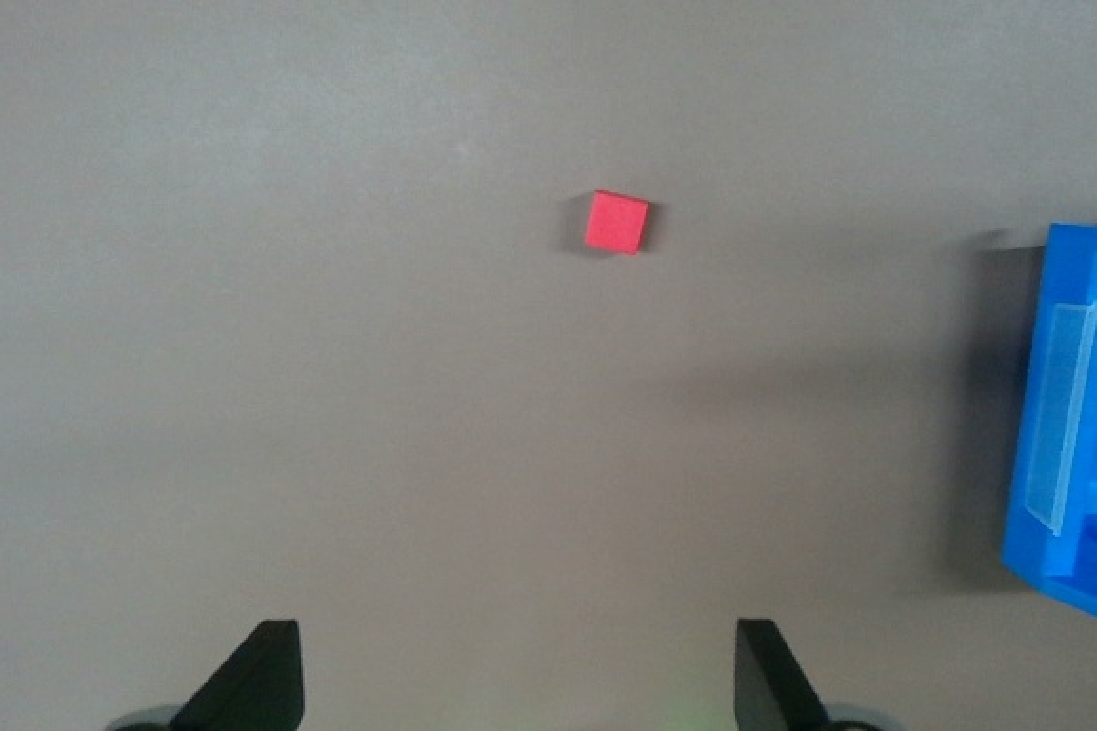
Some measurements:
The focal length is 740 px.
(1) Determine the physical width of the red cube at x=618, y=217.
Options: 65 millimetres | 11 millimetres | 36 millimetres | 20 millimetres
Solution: 36 millimetres
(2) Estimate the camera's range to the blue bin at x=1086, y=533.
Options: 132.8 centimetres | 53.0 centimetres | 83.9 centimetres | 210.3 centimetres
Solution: 53.0 centimetres
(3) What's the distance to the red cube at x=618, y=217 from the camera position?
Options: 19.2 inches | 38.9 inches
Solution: 19.2 inches
